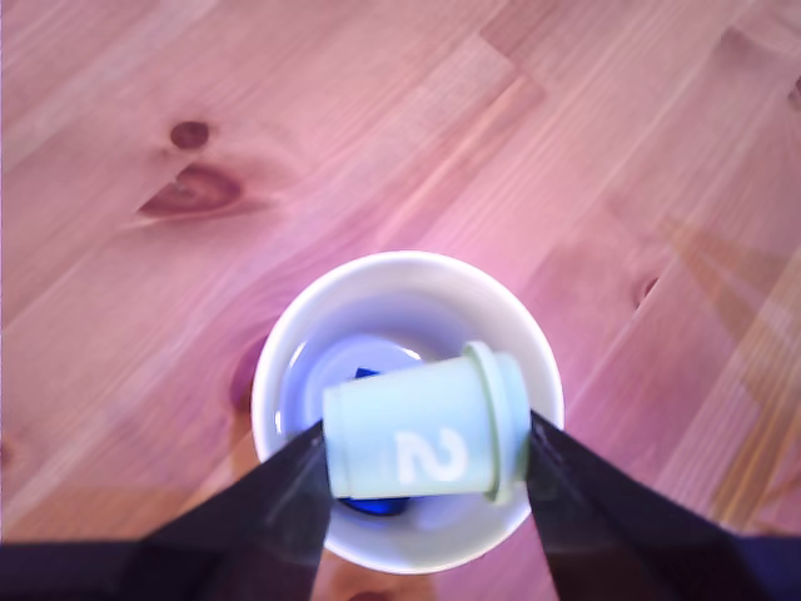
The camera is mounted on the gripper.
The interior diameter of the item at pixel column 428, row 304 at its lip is 7.5 cm.
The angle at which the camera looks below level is 73°.
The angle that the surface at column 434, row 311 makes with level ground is 84°.
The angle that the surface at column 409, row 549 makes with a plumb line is 12°.
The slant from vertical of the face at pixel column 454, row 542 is 13°.
